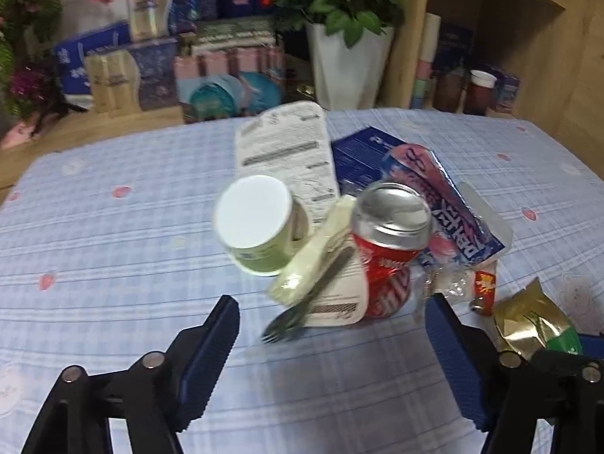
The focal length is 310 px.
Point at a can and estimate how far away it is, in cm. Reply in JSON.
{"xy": [392, 220], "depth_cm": 19.2}
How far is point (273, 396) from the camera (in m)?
0.193
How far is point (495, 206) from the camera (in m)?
0.381
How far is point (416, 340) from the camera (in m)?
0.235
